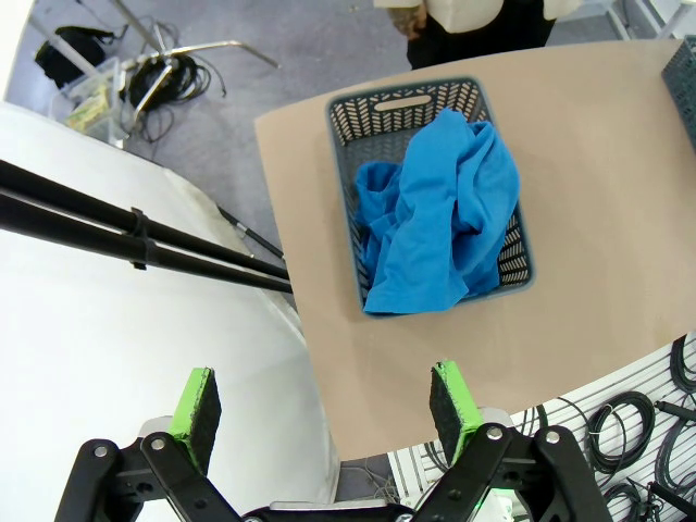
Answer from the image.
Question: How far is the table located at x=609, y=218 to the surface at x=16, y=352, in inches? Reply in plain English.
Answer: Around 35.4 inches.

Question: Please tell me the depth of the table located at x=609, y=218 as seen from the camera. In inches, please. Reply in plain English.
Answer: Its depth is about 22.1 inches.

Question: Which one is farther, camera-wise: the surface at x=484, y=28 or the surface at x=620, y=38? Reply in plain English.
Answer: Looks like the surface at x=620, y=38.

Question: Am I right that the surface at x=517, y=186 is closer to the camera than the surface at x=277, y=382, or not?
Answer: yep

